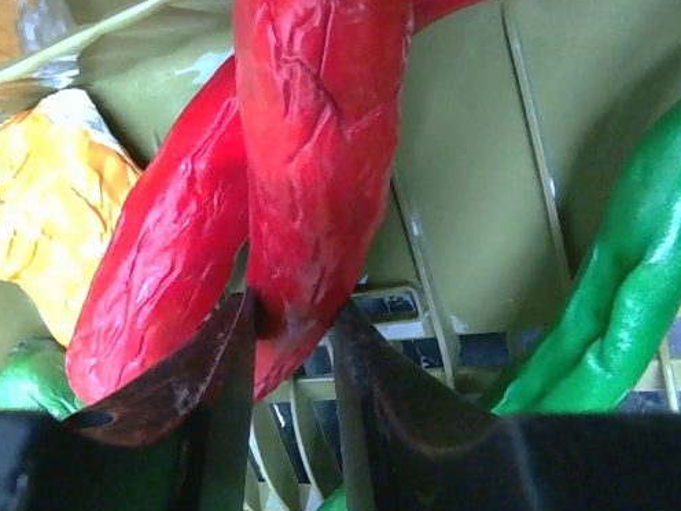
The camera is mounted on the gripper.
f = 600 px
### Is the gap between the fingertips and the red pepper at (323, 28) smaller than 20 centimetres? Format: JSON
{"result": true}

